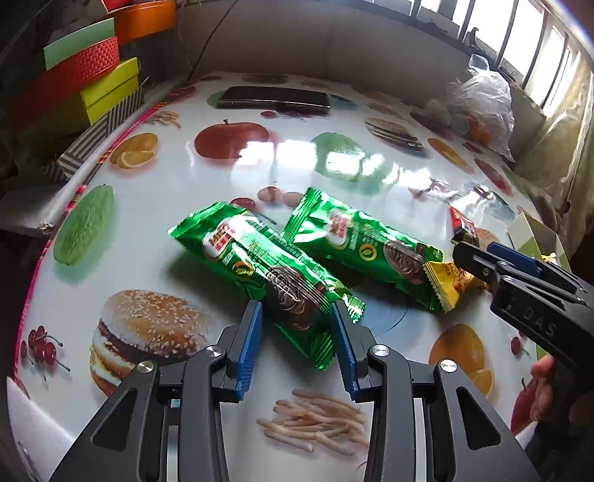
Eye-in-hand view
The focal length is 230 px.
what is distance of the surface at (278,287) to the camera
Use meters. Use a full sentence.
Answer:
The camera is separated from the surface at (278,287) by 0.124 m.
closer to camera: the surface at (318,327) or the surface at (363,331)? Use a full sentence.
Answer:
Between the surface at (318,327) and the surface at (363,331), the one closer to the camera is the surface at (363,331).
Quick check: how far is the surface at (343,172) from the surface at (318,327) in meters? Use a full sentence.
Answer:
As the crow flies, the surface at (343,172) to the surface at (318,327) is 0.156 m.
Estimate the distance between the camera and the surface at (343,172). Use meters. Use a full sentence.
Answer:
Looking through the camera, the surface at (343,172) is about 0.218 m away.
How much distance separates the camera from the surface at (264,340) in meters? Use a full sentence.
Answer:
In camera coordinates, the surface at (264,340) has a depth of 0.124 m.
